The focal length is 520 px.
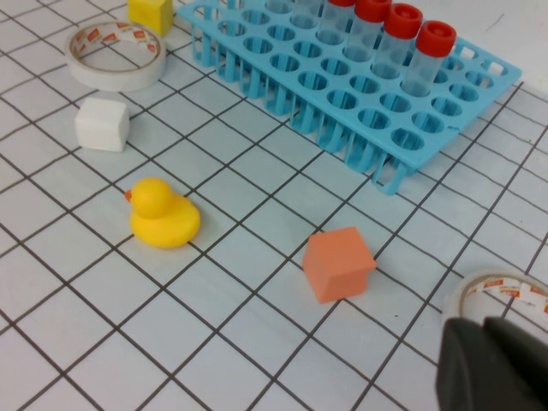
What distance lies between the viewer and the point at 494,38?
0.587 meters

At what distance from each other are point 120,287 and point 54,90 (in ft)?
0.731

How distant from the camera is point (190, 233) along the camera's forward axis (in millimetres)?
369

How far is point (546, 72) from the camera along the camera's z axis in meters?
0.572

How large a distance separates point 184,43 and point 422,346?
1.258ft

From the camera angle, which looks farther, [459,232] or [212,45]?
[212,45]

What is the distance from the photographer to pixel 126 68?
50.8cm

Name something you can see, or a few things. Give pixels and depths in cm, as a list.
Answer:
- tape roll [501, 295]: 38.6 cm
- rack [342, 96]: 45.4 cm

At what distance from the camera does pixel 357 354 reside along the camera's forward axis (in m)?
0.341

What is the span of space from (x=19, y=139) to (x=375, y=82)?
306mm

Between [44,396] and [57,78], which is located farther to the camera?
[57,78]

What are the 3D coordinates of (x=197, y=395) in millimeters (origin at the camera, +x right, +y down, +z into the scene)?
(-42, 109, 309)

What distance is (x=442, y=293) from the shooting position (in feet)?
1.256

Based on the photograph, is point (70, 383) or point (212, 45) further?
point (212, 45)

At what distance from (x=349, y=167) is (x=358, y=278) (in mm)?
138

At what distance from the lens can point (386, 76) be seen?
476 mm

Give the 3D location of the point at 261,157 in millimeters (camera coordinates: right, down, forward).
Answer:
(-5, -47, 450)

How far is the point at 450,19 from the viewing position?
0.603 metres
